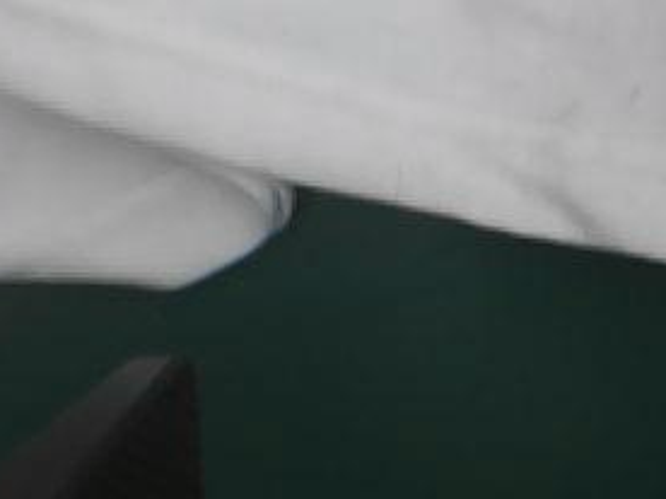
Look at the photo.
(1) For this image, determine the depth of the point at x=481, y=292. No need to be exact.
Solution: 22 cm
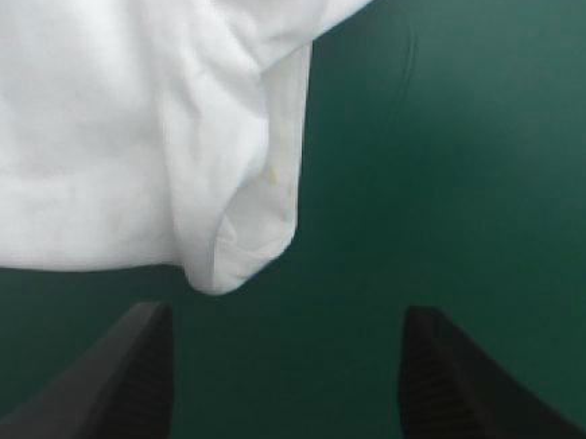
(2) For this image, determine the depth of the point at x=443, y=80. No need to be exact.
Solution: 16 cm
